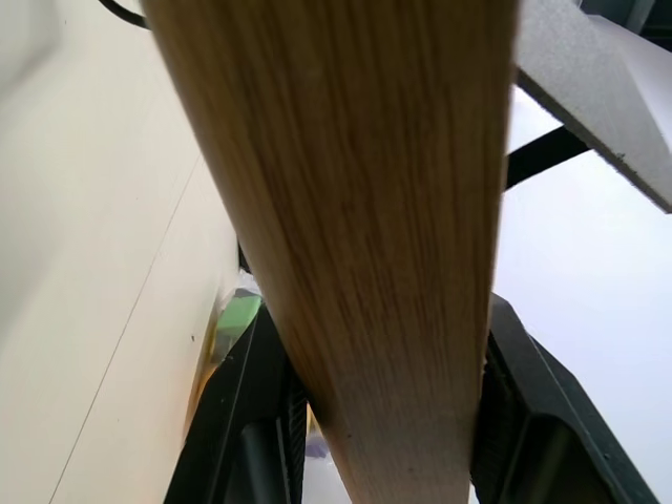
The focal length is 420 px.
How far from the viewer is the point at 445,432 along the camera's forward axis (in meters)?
0.07

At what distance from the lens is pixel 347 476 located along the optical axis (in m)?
0.08

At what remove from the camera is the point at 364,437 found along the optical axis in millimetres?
68

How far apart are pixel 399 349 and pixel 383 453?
0.084ft

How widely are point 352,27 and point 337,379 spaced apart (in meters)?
0.04

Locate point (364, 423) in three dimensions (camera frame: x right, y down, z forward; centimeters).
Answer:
(0.5, 2.7, 6.6)

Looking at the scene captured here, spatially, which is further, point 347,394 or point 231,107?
point 347,394

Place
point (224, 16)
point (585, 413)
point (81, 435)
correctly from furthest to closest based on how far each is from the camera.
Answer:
point (81, 435), point (585, 413), point (224, 16)

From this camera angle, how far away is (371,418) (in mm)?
65

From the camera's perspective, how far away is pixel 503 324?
0.07 m

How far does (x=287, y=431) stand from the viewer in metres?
0.06

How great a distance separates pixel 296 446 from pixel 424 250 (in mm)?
38

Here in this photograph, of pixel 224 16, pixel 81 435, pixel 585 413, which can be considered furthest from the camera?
pixel 81 435

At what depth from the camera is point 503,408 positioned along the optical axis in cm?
6.2

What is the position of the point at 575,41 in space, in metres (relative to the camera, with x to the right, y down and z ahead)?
(0.052, -0.044, 0.086)

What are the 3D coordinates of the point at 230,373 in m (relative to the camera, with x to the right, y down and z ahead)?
(-0.016, 0.019, 0.066)

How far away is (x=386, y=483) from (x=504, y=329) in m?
0.04

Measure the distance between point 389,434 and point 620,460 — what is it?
0.104 feet

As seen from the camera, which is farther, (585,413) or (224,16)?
(585,413)

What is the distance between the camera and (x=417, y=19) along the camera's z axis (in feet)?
0.12

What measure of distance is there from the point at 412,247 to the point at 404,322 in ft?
0.04

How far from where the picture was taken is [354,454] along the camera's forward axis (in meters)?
0.07
